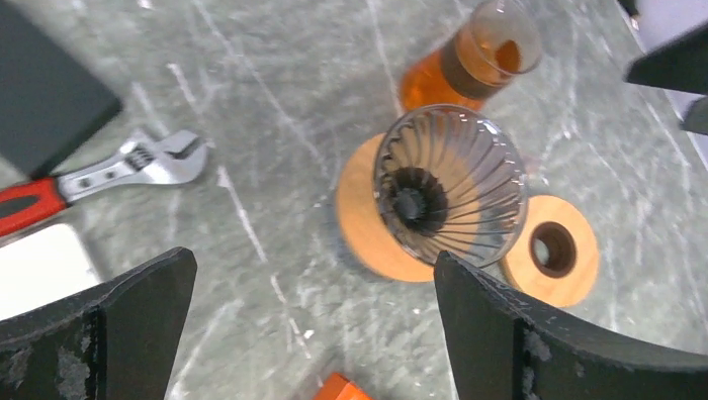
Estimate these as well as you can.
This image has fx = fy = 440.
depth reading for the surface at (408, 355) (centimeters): 42.6
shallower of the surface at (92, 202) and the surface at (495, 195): surface at (495, 195)
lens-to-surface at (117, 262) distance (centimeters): 36.1
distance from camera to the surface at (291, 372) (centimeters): 38.7
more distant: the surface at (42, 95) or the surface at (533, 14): surface at (533, 14)
